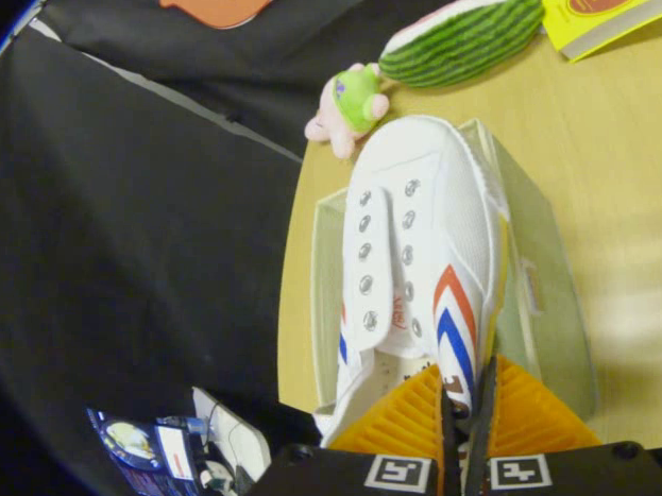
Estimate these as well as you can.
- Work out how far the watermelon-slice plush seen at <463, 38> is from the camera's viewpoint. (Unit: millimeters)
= 376
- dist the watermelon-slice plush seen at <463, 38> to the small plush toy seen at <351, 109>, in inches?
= 9
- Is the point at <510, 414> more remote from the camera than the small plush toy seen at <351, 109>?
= No
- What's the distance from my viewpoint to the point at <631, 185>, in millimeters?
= 248
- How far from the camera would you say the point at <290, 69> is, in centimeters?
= 74
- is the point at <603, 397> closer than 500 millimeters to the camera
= Yes
